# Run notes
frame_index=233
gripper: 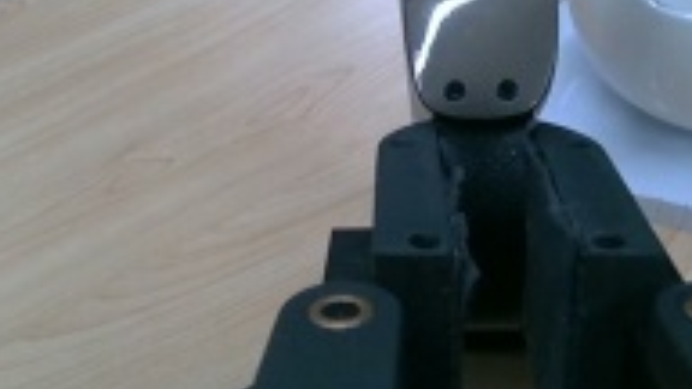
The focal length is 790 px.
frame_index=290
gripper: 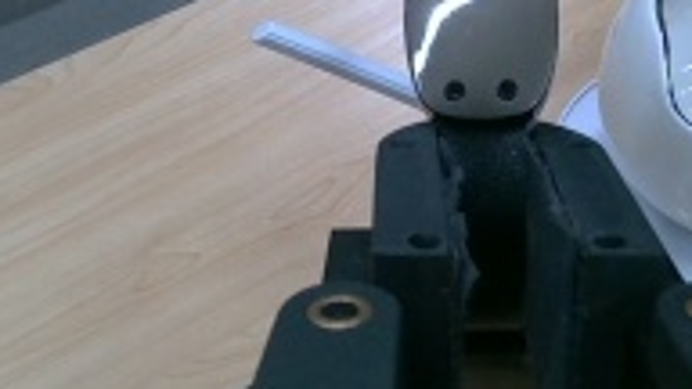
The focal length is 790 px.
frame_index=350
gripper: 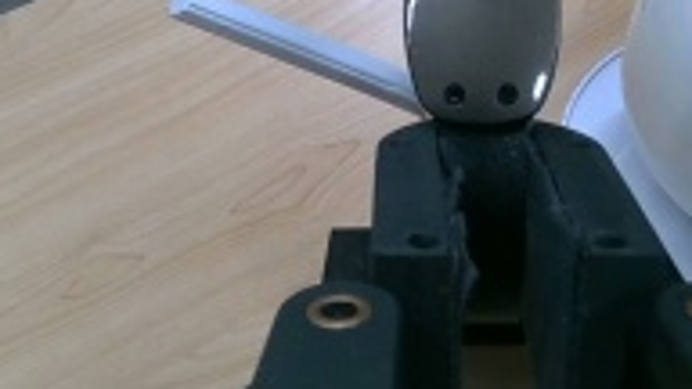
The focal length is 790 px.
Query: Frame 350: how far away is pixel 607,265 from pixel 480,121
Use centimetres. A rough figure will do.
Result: 4
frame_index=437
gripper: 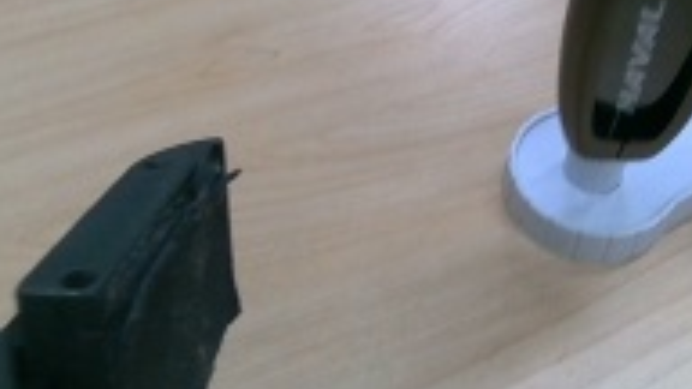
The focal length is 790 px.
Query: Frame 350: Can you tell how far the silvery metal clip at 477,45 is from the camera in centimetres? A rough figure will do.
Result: 10
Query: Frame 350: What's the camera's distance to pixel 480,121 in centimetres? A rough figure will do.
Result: 11
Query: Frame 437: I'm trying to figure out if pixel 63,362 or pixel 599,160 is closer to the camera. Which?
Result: pixel 63,362
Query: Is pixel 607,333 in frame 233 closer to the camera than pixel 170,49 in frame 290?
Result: yes
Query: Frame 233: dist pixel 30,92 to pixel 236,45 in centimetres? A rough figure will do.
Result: 11
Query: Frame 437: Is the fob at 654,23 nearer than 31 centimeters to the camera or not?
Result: yes
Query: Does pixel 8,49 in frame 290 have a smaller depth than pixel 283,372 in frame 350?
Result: no
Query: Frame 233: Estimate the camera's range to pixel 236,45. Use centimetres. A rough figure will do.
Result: 42
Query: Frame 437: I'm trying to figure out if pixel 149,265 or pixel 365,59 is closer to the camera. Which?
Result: pixel 149,265
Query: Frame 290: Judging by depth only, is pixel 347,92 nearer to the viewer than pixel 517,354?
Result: no
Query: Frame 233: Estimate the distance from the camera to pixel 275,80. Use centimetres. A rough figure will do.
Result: 39
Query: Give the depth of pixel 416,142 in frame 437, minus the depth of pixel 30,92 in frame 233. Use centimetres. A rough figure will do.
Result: -12
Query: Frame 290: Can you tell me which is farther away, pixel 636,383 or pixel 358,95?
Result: pixel 358,95
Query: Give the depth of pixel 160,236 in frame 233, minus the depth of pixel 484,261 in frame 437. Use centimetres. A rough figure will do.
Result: 8
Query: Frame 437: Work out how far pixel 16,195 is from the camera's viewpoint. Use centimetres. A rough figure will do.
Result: 28
